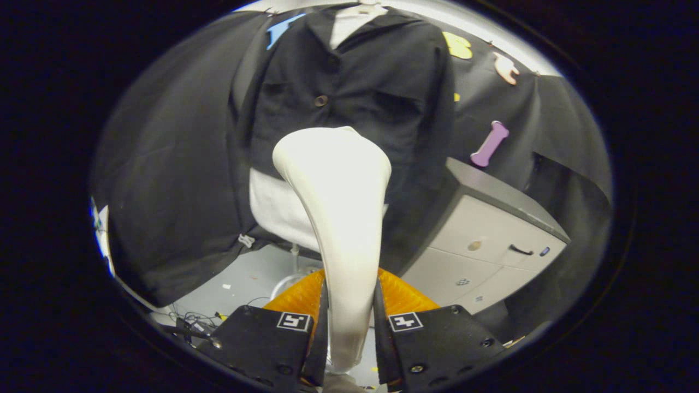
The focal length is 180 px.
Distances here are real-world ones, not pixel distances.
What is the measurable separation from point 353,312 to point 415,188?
31.9 centimetres

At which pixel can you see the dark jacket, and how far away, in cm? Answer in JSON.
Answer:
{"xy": [355, 82], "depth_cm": 25.2}

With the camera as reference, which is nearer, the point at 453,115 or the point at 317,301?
the point at 317,301

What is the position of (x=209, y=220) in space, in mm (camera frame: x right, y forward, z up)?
(-978, 870, -164)

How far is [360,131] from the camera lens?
0.292 metres

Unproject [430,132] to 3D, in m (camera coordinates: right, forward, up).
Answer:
(0.150, 0.302, 0.152)

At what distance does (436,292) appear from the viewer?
414mm

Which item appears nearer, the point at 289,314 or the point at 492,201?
the point at 289,314

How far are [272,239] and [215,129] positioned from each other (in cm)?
106.9

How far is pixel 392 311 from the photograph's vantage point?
0.250ft

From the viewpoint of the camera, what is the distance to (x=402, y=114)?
26.8cm

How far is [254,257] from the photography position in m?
1.182

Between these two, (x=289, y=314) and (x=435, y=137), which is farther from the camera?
(x=435, y=137)

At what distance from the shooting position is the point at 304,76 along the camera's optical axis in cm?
25.5

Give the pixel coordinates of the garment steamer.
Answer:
(339, 208)

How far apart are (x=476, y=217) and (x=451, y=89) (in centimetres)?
29.8

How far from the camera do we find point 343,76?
24.9cm

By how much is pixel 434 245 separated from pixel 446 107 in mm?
329

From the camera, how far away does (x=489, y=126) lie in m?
0.606
